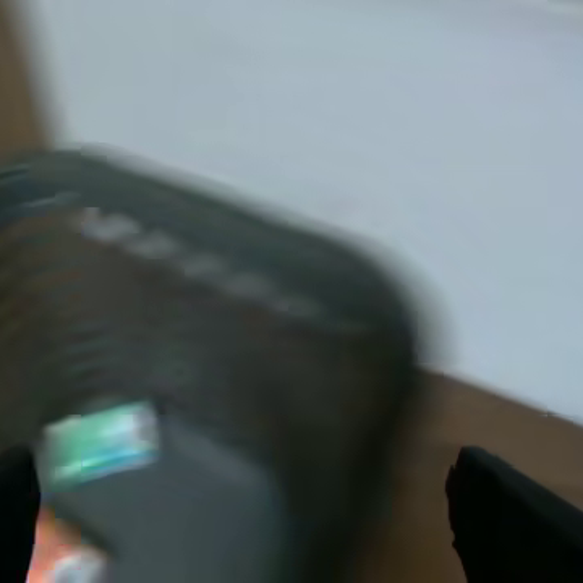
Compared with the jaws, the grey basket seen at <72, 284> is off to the left.
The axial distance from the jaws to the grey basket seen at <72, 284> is 28.3 centimeters.
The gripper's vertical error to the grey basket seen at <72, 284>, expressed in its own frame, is 9.5 centimeters down.
